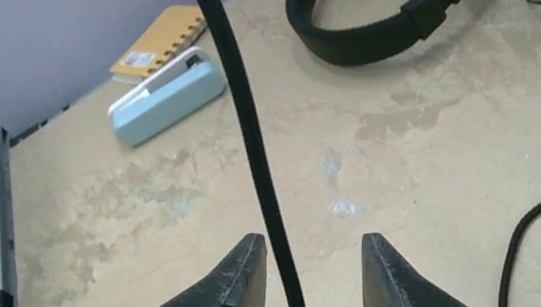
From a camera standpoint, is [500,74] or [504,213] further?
[500,74]

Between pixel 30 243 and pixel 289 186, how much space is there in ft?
0.80

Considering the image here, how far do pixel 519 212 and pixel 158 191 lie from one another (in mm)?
274

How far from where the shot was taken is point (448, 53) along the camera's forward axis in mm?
396

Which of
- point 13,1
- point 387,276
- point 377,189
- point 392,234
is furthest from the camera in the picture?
point 13,1

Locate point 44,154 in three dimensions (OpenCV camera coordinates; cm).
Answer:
(-22.3, 0.2, 55.9)

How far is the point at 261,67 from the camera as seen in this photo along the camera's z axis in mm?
489

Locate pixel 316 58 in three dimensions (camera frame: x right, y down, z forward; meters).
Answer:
(0.039, -0.080, 0.462)

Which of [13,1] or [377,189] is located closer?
[377,189]

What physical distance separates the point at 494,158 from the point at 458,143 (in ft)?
0.09

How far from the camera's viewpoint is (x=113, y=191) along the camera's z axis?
1.545ft

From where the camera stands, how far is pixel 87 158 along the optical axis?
1.708 feet

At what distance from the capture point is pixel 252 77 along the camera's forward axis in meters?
0.48

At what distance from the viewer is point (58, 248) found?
1.488ft

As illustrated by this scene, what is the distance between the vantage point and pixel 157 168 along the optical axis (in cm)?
46.4

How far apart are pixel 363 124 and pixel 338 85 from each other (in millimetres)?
52

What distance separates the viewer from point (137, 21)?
0.64 m

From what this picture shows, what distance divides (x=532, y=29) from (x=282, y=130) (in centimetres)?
19.5

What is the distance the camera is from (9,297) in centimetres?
44.4

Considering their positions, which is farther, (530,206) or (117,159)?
(117,159)

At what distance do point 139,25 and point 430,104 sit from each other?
387 mm

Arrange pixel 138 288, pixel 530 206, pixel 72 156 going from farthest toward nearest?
pixel 72 156, pixel 138 288, pixel 530 206

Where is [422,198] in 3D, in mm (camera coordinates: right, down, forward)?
(93, 28, 325)
